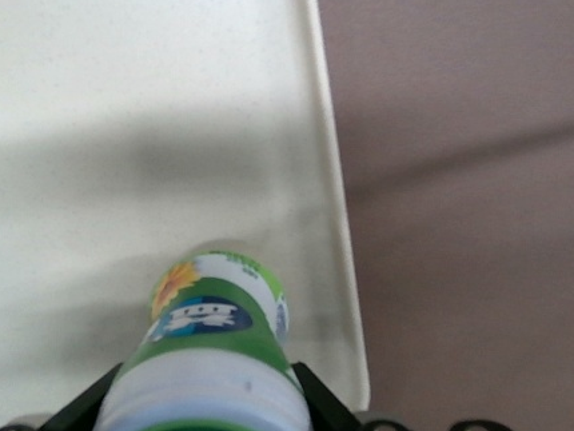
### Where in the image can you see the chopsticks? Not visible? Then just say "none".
none

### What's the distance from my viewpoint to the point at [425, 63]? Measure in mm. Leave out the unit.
186

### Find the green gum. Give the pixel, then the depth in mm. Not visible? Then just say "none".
[214, 379], 110 mm

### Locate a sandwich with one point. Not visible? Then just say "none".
none

